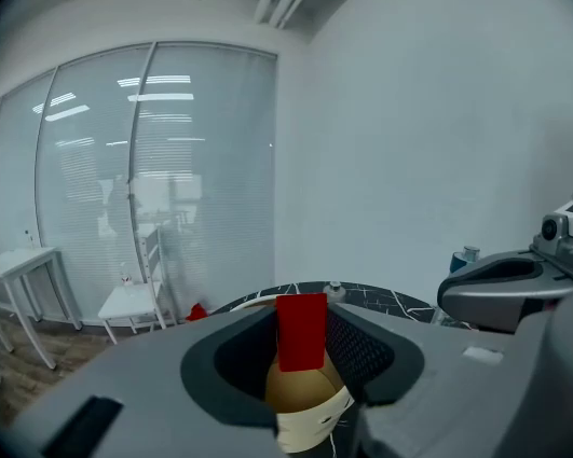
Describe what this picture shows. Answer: A gripper holds a red rectangular object above a cream-coloured container on a dark, white-veined round table, with a white chair, a white table and glass panels in the background.
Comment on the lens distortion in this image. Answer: The image has strong wide-angle distortion, with straight edges appearing curved.
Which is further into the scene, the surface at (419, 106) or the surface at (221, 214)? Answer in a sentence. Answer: The surface at (221, 214) is deeper.
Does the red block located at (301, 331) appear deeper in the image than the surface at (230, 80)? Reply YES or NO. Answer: NO.
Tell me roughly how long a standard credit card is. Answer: A standard credit card is about 8.6 centimetres long.
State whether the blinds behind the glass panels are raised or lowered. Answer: Lowered
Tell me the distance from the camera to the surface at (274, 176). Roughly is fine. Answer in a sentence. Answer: It's 1.29 meters away.
